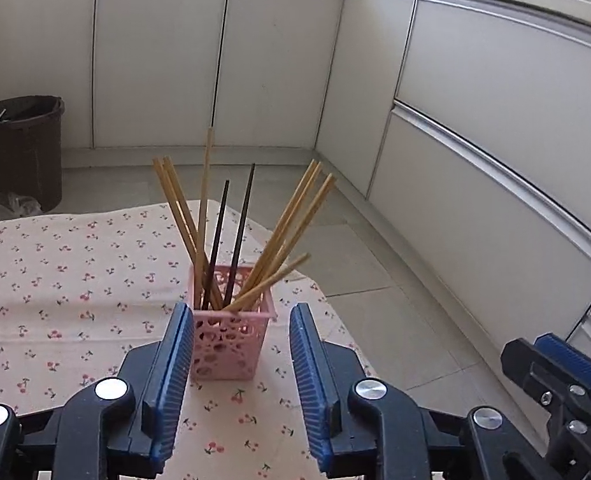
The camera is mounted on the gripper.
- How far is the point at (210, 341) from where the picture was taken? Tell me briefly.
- From the viewpoint of this photo, the point at (210, 341) is 0.349m away.
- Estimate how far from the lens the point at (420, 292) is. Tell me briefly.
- In camera coordinates, the point at (420, 292) has a depth of 1.017m.
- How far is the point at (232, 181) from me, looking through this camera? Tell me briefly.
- Measured from the camera, the point at (232, 181) is 1.327m away.
